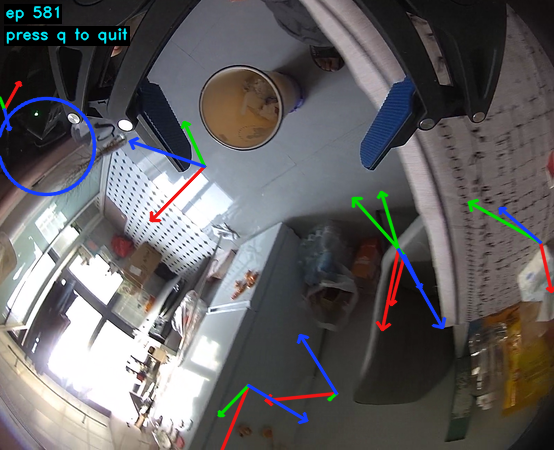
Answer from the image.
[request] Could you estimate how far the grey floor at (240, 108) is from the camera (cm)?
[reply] 63.1 centimetres.
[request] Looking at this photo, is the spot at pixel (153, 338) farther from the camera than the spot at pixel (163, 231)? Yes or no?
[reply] No.
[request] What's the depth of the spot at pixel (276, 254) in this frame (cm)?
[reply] 111.2 centimetres.
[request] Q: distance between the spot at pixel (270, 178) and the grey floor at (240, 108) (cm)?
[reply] 49.4 centimetres.
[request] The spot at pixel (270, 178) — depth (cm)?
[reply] 109.6 centimetres.
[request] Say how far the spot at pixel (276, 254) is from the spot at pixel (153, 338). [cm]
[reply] 128.5 centimetres.
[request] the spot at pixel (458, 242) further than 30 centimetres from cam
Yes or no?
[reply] No.
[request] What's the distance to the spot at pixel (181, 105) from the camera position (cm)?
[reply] 90.9 centimetres.
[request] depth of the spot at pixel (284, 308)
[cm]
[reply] 99.5 centimetres.
